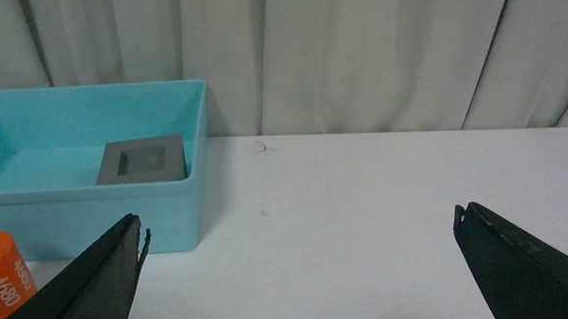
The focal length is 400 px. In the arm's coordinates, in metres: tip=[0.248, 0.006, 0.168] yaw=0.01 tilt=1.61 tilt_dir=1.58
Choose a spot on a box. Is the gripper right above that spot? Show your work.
Box: at (63, 207)
Going straight down, the gripper lands: below the image
Gap right in the image ≈ -0.196 m
Gap up in the image ≈ 0.218 m
Image right, in the arm's axes = (cos(yaw), sin(yaw)) = (cos(0.01), sin(0.01)) = (1.000, 0.010)
Image up, in the arm's axes = (-sin(yaw), cos(yaw)) = (-0.010, 1.000)
Move = gap right * image right + gap up * image up = -0.196 * (1.000, 0.010) + 0.218 * (-0.010, 1.000) = (-0.198, 0.216) m
Target = tip + move = (0.248, 0.006) + (-0.198, 0.216) = (0.050, 0.222) m
Distance to move = sqrt((-0.198)^2 + 0.216^2) = 0.293 m
Lined up (within 0.02 m)? 0.293 >= 0.02, so no
